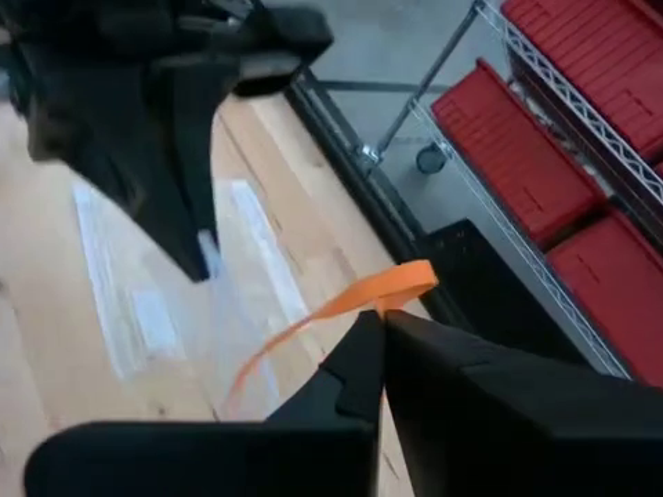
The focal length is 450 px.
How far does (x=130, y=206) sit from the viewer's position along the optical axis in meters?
0.168

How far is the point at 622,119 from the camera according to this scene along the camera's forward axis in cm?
99.8

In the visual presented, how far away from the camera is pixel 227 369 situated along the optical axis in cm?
31.9

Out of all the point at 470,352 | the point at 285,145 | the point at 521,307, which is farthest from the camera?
the point at 521,307

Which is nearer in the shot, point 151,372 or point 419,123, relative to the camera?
point 151,372

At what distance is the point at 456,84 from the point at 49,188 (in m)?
1.300

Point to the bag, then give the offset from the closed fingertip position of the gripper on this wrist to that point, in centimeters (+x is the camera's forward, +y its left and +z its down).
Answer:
(191, 298), offset (22.9, 11.8, 1.9)

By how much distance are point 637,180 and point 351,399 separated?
1157mm

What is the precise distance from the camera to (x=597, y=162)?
3.722ft

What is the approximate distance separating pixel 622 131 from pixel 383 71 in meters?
1.624

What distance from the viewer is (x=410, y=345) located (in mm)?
82

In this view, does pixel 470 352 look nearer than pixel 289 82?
Yes

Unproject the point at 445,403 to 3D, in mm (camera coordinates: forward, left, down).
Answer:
(65, -17, 23)

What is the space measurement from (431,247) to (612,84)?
67.5 centimetres

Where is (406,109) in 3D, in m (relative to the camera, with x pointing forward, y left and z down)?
(1.470, -0.248, -0.458)

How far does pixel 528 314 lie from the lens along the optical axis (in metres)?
0.743

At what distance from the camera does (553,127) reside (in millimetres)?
1228

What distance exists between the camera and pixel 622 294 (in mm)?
1085
